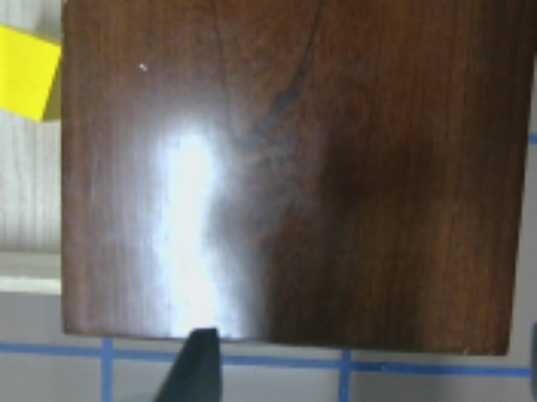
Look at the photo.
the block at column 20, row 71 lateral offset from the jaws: Left by 21.0 cm
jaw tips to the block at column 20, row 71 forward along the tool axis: 16.9 cm
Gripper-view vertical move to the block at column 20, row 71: Up
